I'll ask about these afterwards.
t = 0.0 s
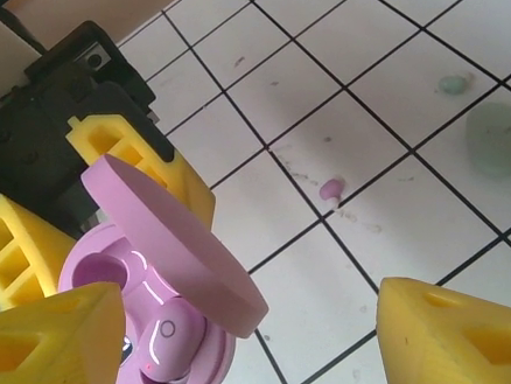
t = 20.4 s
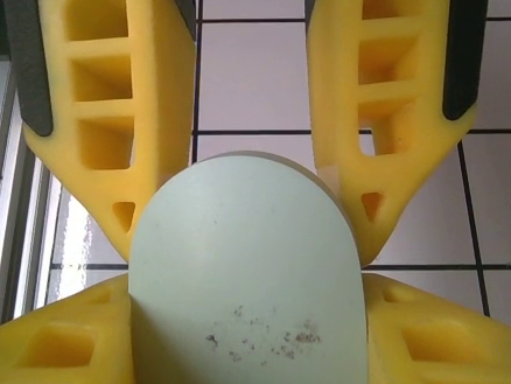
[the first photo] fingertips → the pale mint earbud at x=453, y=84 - 384 millimeters
